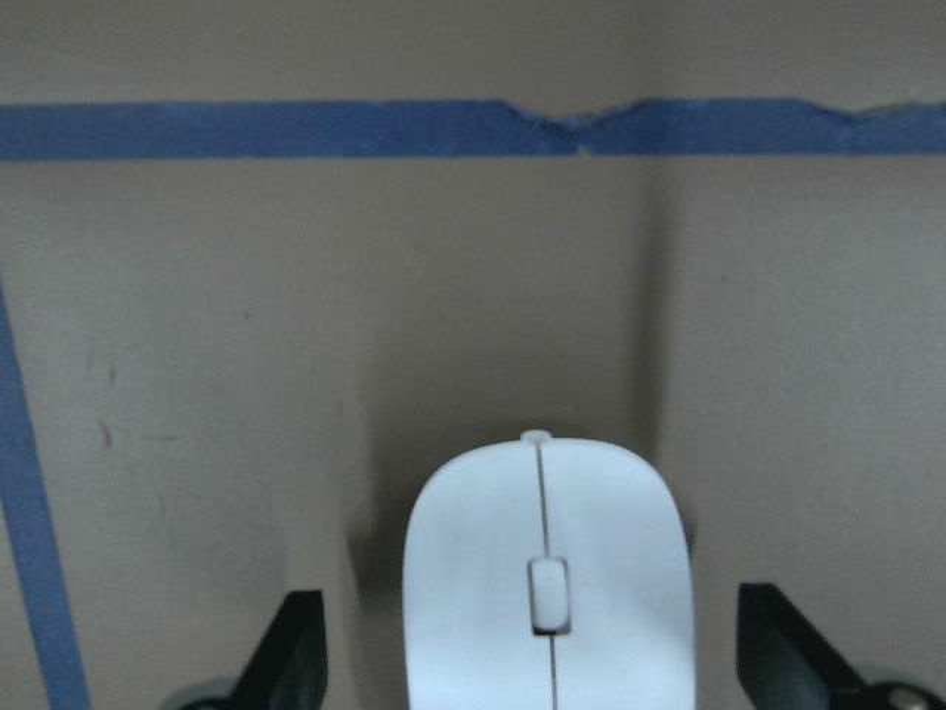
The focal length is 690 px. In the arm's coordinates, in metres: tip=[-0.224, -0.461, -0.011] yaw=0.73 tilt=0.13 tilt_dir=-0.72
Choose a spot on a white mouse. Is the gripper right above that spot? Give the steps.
White mouse: at (547, 579)
Going straight down, the gripper lands at: (526, 602)
Gap right in the picture ≈ 0.002 m
Gap up in the picture ≈ 0.021 m
Picture right, in the arm's axes = (cos(yaw), sin(yaw)) = (cos(0.73), sin(0.73)) = (0.745, 0.667)
Picture up, in the arm's axes = (-sin(yaw), cos(yaw)) = (-0.667, 0.745)
Move = gap right * picture right + gap up * picture up = 0.002 * (0.745, 0.667) + 0.021 * (-0.667, 0.745) = (-0.013, 0.017) m
Goal = tip + move = (-0.224, -0.461) + (-0.013, 0.017) = (-0.237, -0.444) m
Distance to move = sqrt((-0.013)^2 + 0.017^2) = 0.021 m
Lined up (within 0.02 m)? 0.021 >= 0.02, so no
